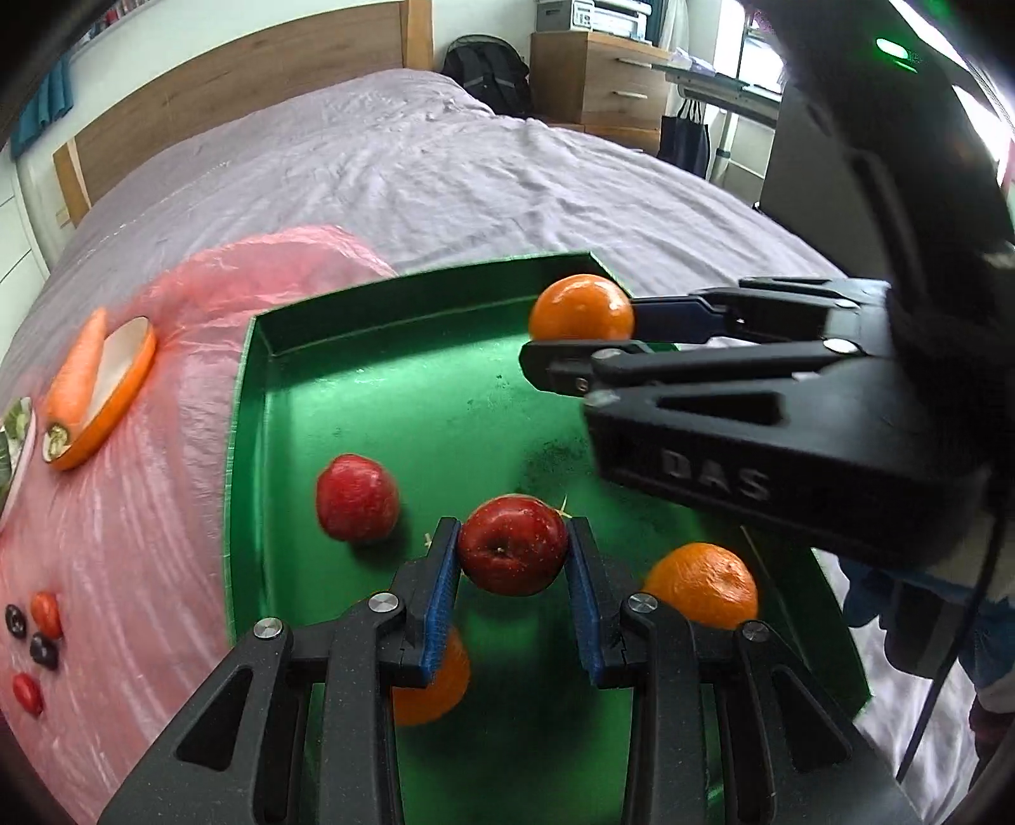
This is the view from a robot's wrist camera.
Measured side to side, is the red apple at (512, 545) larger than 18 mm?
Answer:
Yes
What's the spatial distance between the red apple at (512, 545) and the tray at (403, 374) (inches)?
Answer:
5.3 in
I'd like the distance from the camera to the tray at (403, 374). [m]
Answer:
0.205 m
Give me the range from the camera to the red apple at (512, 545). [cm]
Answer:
9.9 cm
